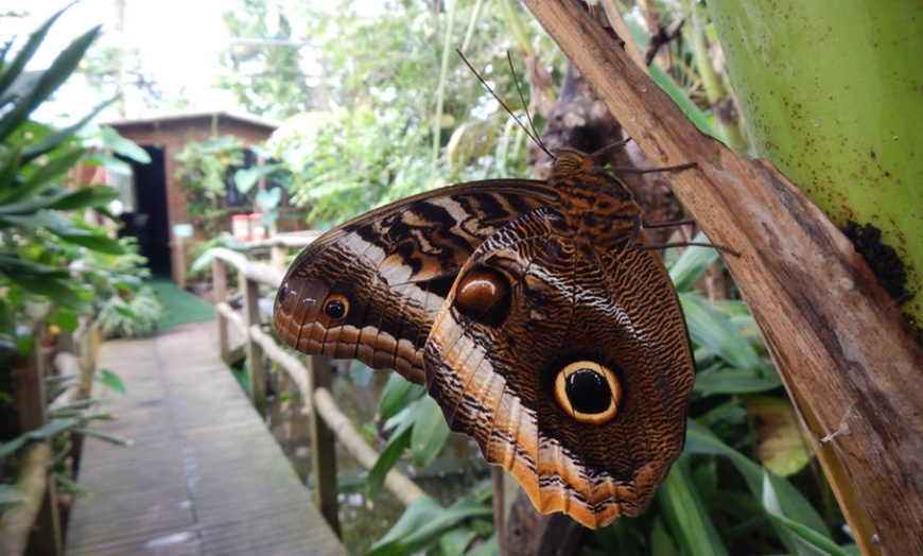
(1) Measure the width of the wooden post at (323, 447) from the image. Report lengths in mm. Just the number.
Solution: 103
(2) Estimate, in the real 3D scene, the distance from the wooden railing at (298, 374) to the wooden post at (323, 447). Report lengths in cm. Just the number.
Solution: 50
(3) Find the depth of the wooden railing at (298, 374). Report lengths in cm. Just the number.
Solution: 461
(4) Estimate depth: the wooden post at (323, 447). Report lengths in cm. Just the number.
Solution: 423
